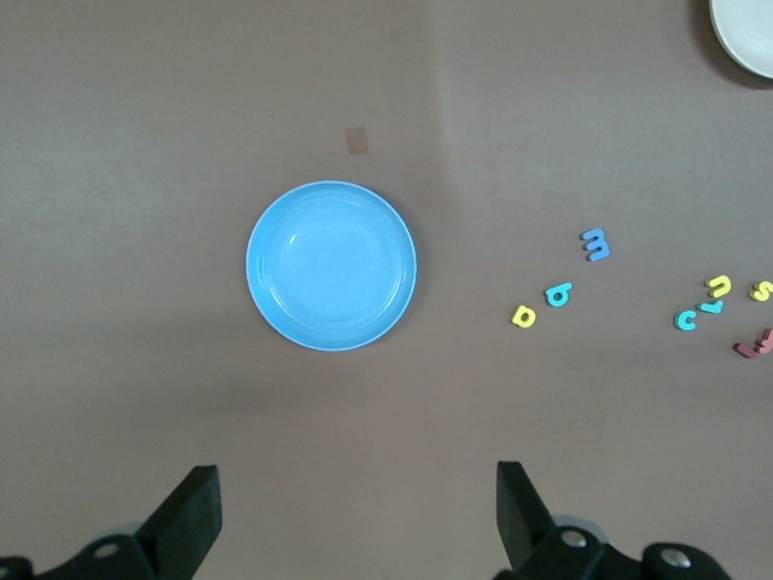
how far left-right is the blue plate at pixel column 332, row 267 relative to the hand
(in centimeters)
left: 6.0 cm

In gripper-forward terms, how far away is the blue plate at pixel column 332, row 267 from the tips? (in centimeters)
40.6 cm

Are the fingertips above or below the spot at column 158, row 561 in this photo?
above

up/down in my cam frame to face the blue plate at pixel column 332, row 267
up

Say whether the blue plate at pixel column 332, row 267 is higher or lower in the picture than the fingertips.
higher

